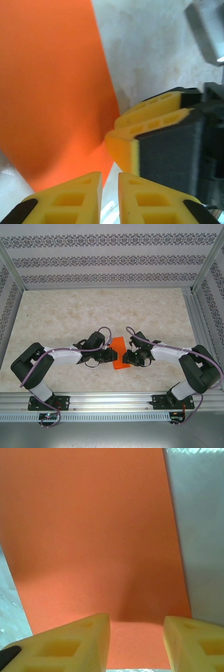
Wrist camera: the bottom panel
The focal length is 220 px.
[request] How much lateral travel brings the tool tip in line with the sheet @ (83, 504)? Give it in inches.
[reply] Left: 0.9 inches
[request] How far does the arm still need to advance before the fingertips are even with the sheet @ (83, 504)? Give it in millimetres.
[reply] 13 millimetres
